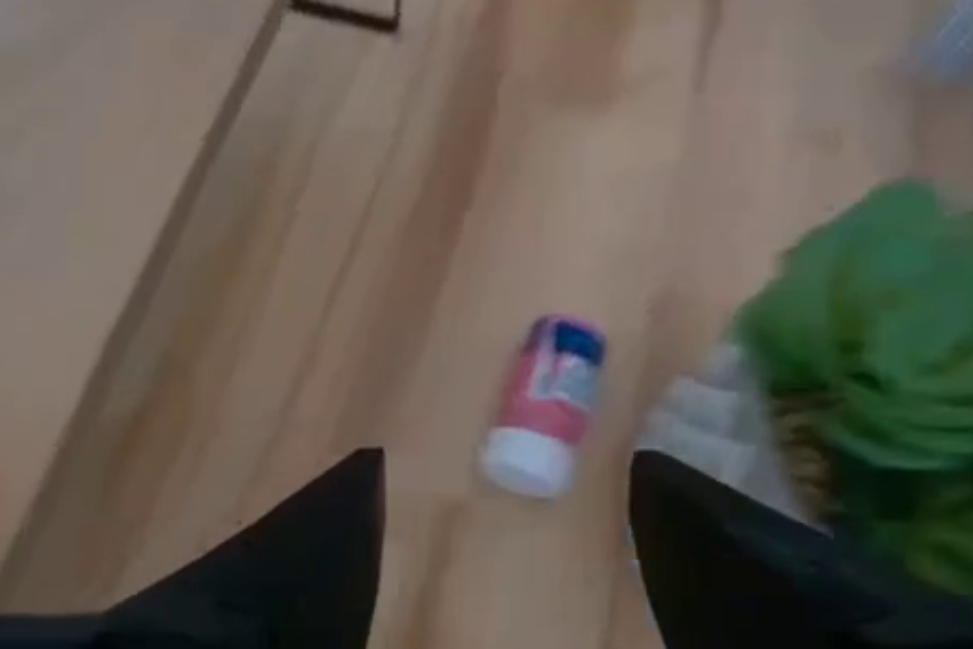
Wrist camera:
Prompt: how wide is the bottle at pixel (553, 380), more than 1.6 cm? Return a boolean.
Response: true

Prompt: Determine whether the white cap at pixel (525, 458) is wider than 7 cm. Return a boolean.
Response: false

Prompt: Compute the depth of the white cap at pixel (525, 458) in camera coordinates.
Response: around 29.5 cm

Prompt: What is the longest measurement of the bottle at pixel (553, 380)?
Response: around 8.1 cm

